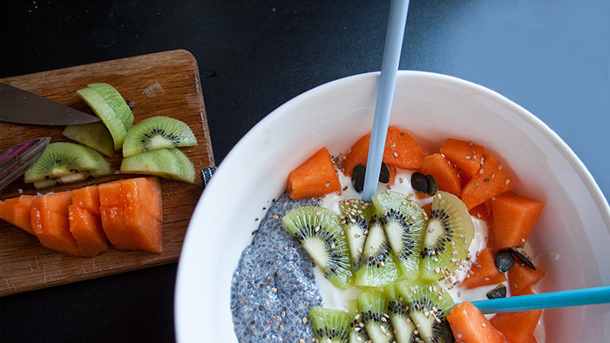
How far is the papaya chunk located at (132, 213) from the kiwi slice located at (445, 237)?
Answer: Estimated: 189 mm.
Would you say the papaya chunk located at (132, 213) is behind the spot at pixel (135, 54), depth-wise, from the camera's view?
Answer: no
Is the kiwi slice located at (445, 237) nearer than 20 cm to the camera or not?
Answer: no
